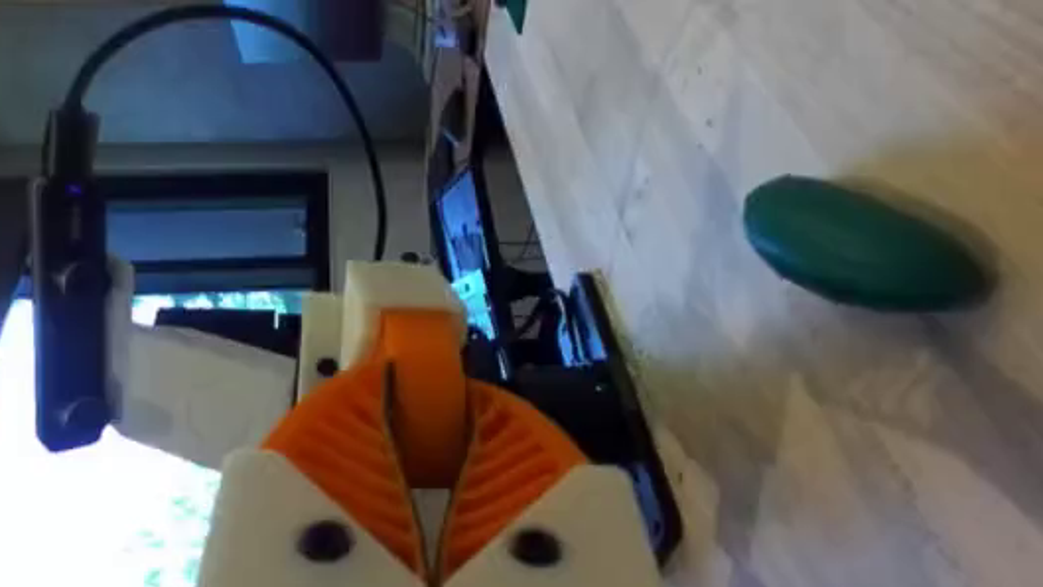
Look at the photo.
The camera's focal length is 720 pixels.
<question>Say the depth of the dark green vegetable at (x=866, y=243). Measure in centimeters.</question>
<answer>~20.2 cm.</answer>
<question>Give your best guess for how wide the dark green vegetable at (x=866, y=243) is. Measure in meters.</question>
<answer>~0.030 m.</answer>
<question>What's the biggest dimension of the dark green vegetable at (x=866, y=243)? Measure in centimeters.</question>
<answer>~8.1 cm.</answer>
